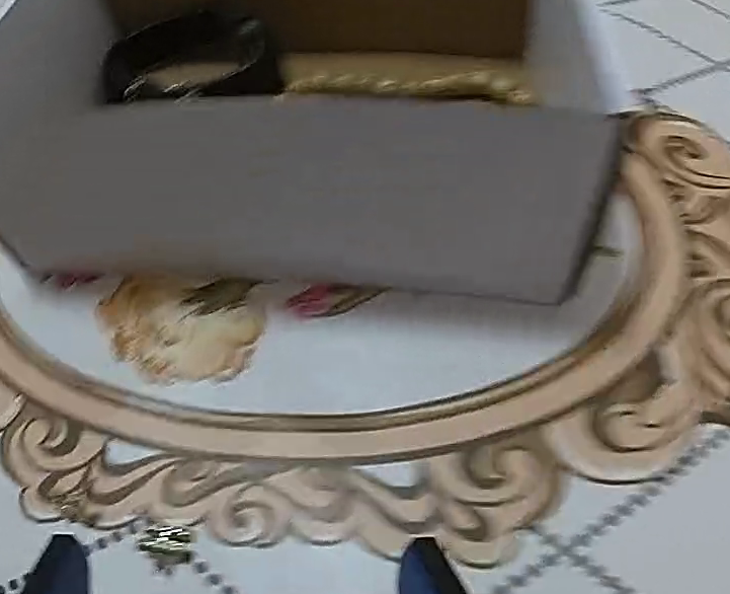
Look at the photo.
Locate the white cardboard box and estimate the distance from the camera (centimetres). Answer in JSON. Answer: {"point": [299, 197], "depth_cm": 15}
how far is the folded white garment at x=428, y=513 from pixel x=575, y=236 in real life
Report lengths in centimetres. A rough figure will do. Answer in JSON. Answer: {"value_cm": null}
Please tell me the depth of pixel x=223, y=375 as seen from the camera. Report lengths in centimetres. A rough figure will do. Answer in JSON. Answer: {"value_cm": 17}
